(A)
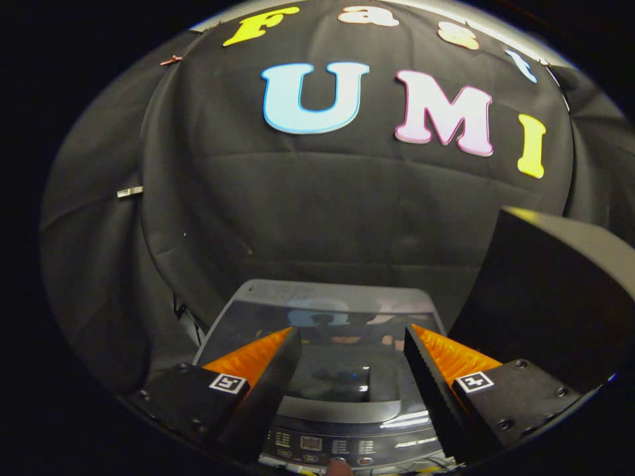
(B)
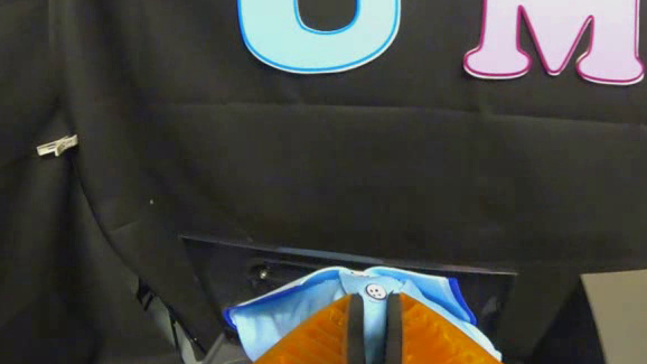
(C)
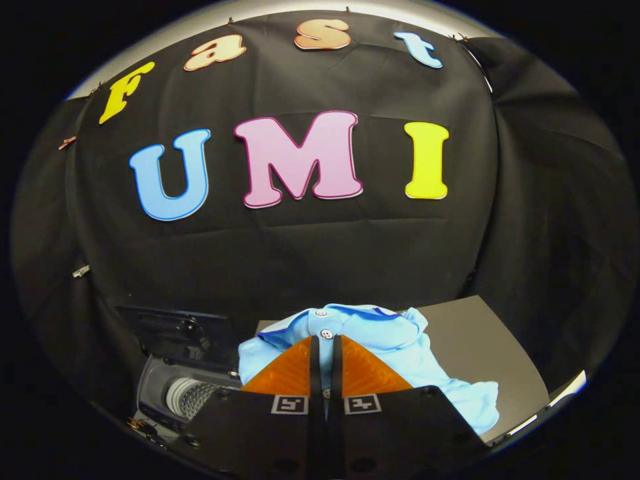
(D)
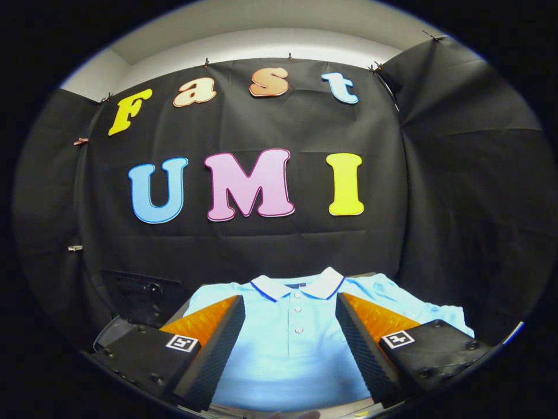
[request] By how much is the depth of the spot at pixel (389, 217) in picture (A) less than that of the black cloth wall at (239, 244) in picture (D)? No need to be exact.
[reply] 128 millimeters.
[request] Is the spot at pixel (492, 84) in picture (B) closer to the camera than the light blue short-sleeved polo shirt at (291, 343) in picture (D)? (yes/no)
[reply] No.
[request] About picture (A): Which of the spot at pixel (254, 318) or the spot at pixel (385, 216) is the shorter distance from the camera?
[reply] The spot at pixel (254, 318).
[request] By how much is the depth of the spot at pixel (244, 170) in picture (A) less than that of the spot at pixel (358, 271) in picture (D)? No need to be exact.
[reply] 171 millimeters.
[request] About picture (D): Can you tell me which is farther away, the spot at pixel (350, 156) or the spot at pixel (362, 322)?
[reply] The spot at pixel (350, 156).
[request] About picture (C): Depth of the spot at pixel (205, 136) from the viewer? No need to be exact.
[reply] 521 millimeters.
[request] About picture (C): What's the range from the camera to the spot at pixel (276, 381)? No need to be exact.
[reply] 81 millimeters.
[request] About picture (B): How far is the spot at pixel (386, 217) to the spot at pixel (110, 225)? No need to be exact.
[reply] 709 millimeters.
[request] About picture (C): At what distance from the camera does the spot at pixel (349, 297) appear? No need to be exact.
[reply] 784 millimeters.
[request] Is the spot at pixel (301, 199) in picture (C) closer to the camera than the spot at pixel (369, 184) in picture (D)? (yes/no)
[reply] Yes.
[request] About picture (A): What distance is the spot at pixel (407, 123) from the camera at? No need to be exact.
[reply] 509 millimeters.
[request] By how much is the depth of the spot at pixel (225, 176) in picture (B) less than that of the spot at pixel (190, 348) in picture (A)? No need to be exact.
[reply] 158 millimeters.
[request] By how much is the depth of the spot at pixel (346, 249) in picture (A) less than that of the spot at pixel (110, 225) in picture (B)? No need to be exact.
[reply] 180 millimeters.
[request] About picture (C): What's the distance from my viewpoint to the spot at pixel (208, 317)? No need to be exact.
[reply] 345 millimeters.
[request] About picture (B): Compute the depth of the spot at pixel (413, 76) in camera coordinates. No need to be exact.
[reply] 577 millimeters.
